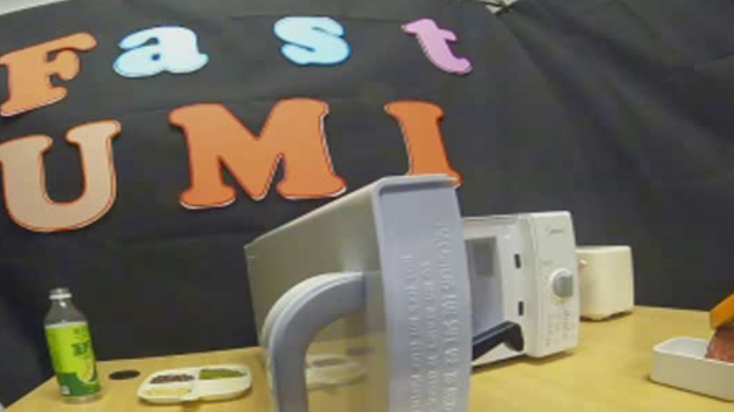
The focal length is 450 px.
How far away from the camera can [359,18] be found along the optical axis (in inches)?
43.03

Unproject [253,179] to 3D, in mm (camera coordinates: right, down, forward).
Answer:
(-244, -69, 939)

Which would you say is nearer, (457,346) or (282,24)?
(457,346)

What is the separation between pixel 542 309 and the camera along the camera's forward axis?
0.542 m

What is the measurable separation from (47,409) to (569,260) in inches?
29.42

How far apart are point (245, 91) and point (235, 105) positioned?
0.176 feet

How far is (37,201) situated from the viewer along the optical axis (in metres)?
0.778

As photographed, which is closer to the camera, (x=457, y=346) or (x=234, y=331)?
(x=457, y=346)

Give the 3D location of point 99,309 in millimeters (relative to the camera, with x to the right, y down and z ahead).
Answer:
(-563, 246, 782)

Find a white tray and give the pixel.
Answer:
(705,367)

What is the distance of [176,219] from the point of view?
2.855 feet

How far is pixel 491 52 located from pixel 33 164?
1192 millimetres

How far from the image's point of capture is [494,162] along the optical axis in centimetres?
102.2

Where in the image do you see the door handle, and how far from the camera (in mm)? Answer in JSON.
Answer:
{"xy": [298, 393], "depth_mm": 134}

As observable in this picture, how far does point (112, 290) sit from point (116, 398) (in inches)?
15.23

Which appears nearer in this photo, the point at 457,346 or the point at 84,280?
the point at 457,346

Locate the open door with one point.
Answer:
[378, 324]

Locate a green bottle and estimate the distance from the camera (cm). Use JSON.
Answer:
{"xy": [70, 346], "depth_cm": 44.9}

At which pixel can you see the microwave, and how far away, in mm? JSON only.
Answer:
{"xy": [523, 283], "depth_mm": 568}

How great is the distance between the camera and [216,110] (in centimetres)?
94.7

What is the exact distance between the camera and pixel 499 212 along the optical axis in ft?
3.271

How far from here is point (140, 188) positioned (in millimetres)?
856

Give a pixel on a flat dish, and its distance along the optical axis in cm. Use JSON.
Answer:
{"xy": [195, 383], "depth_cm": 54.6}
